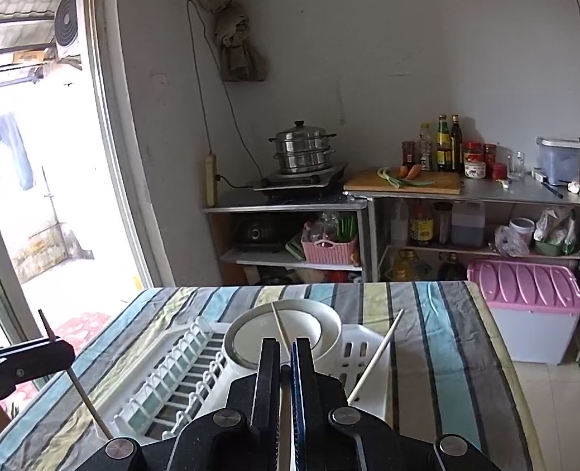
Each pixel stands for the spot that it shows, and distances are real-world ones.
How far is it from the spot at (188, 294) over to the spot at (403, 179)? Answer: The estimated distance from the spot at (403, 179) to the spot at (188, 294) is 90 centimeters.
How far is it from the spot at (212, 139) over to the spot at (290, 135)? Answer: The estimated distance from the spot at (290, 135) to the spot at (212, 139) is 39 centimeters.
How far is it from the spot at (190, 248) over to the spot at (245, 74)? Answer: The estimated distance from the spot at (245, 74) to the spot at (190, 248) is 93 centimeters.
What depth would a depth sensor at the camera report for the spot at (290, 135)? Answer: The camera's distance to the spot at (290, 135) comes out to 143 centimeters.
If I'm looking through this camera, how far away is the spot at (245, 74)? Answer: The range from the camera to the spot at (245, 74) is 164 centimeters.
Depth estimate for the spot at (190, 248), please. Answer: The scene depth at the spot at (190, 248) is 148 centimeters.
